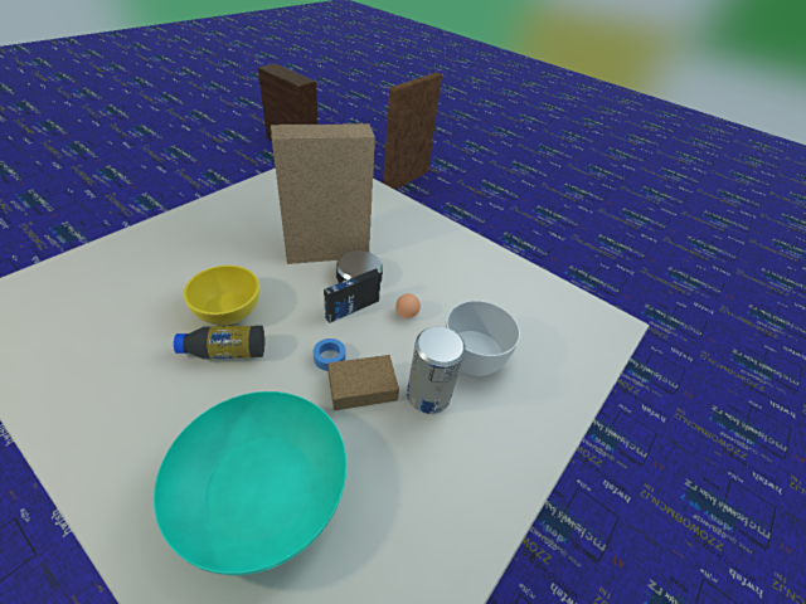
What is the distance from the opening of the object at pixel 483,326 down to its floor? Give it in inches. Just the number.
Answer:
2.4
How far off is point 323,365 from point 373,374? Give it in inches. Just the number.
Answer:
3.2
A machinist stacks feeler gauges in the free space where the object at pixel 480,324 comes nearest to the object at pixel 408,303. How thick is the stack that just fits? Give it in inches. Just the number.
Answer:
2.3
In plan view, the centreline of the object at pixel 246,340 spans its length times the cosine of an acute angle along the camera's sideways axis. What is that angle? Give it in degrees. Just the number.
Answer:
6
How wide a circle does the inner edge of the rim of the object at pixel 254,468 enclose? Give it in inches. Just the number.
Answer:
8.1
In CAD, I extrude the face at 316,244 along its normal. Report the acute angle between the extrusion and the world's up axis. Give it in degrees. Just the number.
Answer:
90
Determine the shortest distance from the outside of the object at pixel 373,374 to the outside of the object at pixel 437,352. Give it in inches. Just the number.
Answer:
0.6
